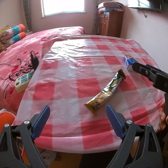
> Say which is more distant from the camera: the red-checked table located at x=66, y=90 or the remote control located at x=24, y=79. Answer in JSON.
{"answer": "remote control"}
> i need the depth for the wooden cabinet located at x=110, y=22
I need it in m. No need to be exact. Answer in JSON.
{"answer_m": 1.14}
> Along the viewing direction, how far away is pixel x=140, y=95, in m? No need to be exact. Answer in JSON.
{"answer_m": 0.18}
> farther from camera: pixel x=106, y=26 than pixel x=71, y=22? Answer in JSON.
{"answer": false}
